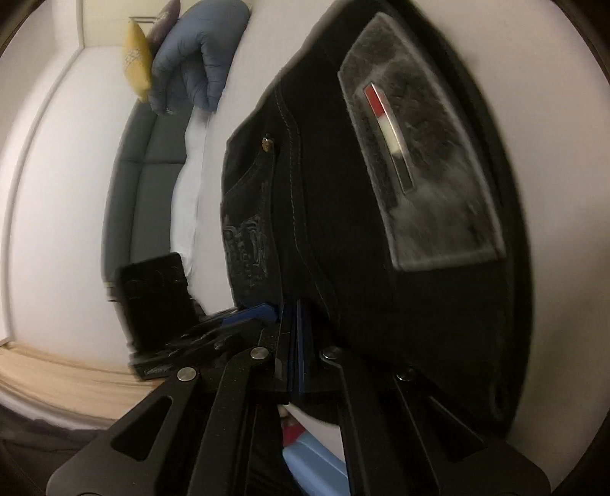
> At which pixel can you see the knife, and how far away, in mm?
I can't answer that: there isn't a knife in the photo.
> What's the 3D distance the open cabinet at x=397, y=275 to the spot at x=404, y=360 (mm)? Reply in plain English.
I'd need a view that shows the open cabinet, and this one doesn't.
> Estimate the camera's range to the spot at x=117, y=223. [mm] Reply in plain English.
Looks like 1272 mm.
